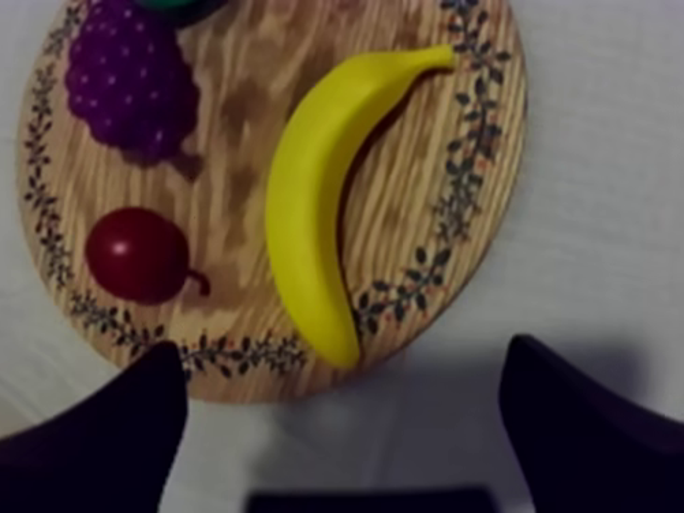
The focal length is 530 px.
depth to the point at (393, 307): 25.4 centimeters
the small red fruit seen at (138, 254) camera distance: 25.6 centimeters
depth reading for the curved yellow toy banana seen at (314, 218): 23.7 centimeters
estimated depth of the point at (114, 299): 29.5 centimeters
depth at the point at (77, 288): 30.1 centimeters
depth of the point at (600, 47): 24.0 centimeters
